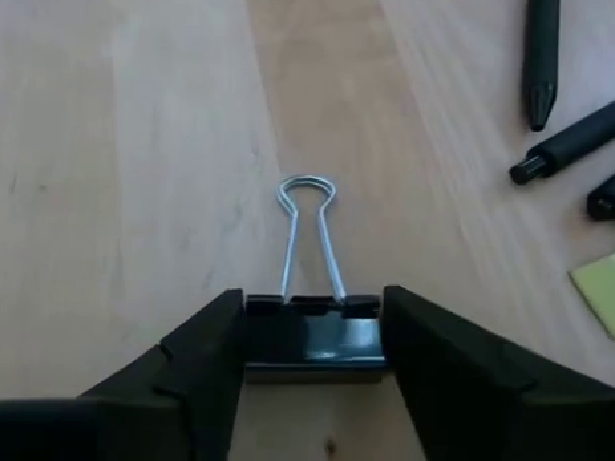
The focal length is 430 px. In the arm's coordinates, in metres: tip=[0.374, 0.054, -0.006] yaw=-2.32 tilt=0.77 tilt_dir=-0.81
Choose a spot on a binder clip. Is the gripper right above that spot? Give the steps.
Binder clip: at (314, 331)
Going straight down, the gripper lands at: (310, 301)
Error right in the image ≈ -0.001 m
Error up in the image ≈ -0.009 m
Image right, in the arm's axes = (cos(yaw), sin(yaw)) = (cos(-2.32), sin(-2.32)) = (-0.681, -0.732)
Image up, in the arm's axes = (-sin(yaw), cos(yaw)) = (0.732, -0.681)
Move = error right · image right + error up · image up = -0.001 · (-0.681, -0.732) + (-0.009) · (0.732, -0.681) = (-0.006, 0.007) m
Target = tip + move = (0.374, 0.054) + (-0.006, 0.007) = (0.368, 0.061) m
Distance to move = √((-0.006)² + 0.007²) = 0.009 m
Lined up (within 0.02 m)? 0.009 < 0.02, so yes
